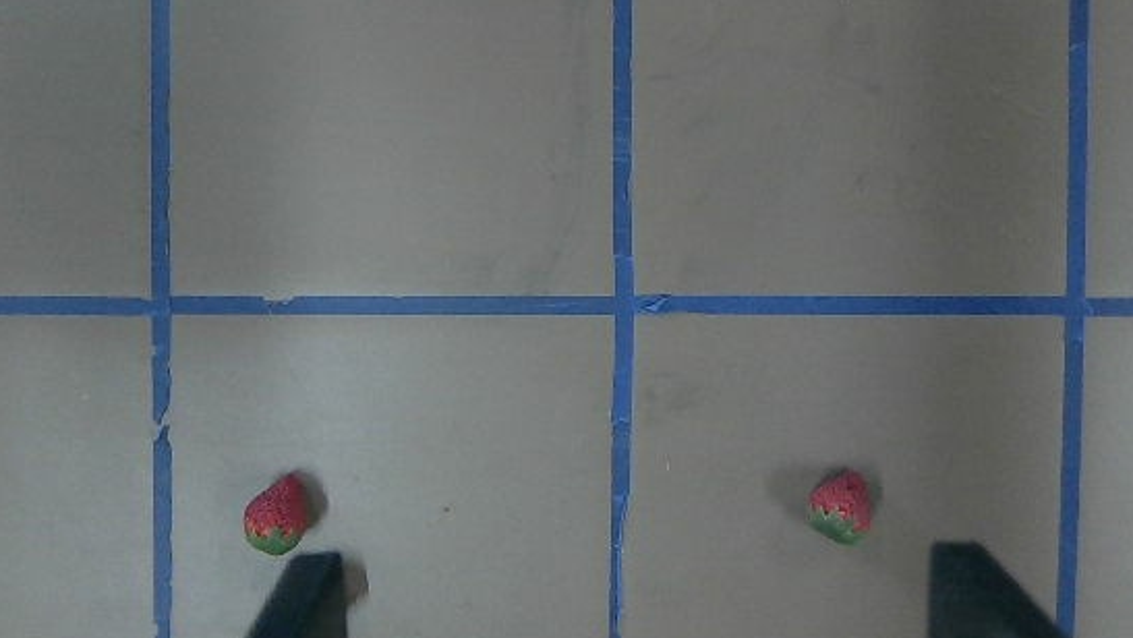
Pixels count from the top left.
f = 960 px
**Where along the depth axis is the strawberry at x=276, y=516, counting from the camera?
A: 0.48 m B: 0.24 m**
A

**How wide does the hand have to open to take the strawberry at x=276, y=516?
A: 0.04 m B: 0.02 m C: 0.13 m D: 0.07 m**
A

